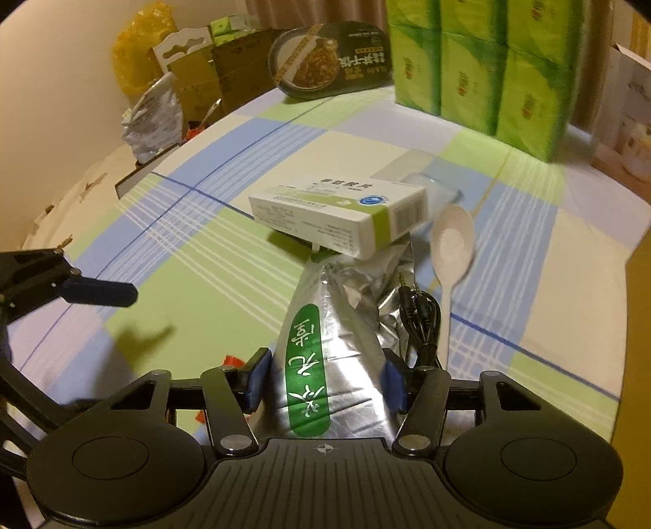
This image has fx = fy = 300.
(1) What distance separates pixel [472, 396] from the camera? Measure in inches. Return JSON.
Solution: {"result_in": 3.1}
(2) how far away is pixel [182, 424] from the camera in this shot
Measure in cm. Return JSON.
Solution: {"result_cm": 16.6}
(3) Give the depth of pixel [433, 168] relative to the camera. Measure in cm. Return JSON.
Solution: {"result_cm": 28.7}
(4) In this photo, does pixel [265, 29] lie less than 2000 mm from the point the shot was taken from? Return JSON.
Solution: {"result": true}
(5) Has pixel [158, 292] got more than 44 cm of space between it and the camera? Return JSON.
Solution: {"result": false}
